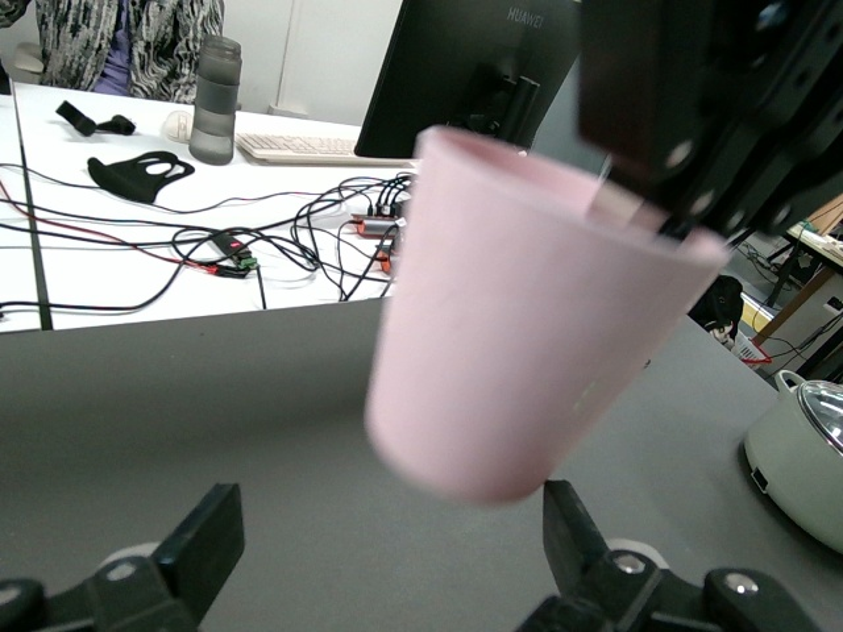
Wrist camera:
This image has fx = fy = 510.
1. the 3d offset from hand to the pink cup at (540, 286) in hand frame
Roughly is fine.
4 cm right, 7 cm up and 3 cm back
